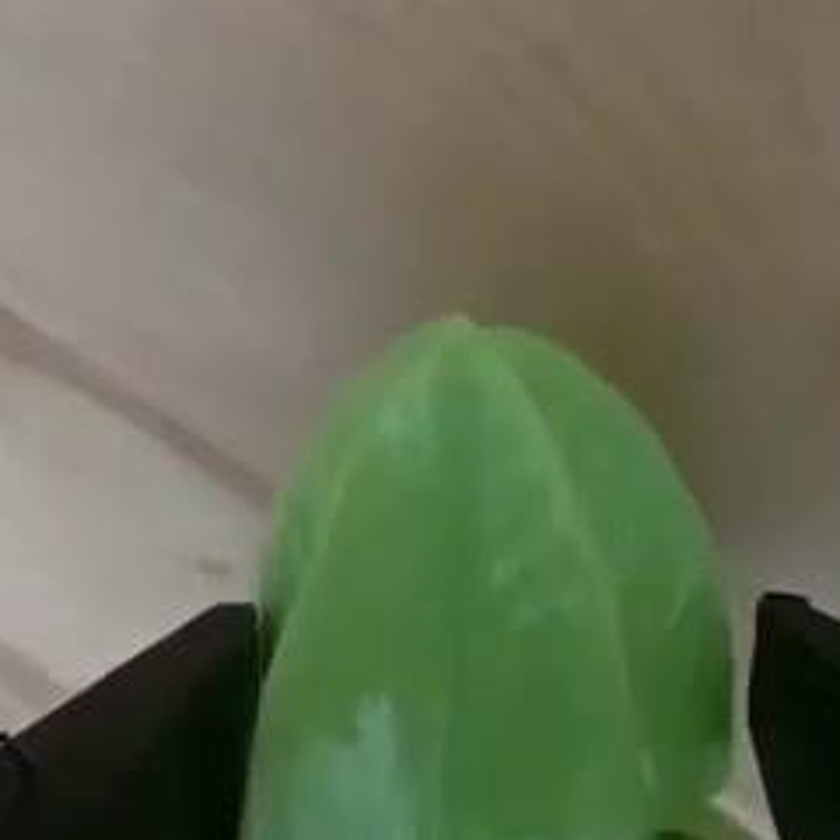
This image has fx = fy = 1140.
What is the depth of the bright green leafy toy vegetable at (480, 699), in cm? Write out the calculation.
True size ≈ 4.1 cm
Opposite edges: (266, 681), (733, 722)
Size in pixels = √((733 − 266)² + (722 − 681)²) = 469 px
Depth = focal length × true size / size in pixels = 1140 × 4.1 / 469 = 10.0 cm
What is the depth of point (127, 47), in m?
0.102
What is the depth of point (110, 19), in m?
0.101
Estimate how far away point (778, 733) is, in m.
0.097
